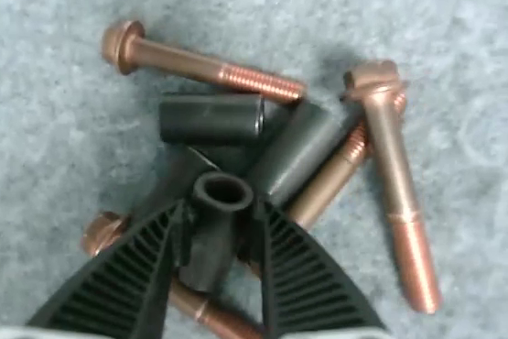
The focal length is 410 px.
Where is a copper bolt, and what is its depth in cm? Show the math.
Pixel: (372, 83)
Edge pixels: (367, 64), (440, 305)
Size in pixels = √((440 - 367)² + (305 - 64)²) = 252 px
Actual size ≈ 7.2 cm
Distance = focal length × actual size / size in pixels = 410 × 7.2 / 252 = 11.7 cm
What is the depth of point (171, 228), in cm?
10.8
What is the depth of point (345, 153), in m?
0.129
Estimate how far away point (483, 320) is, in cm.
11.9
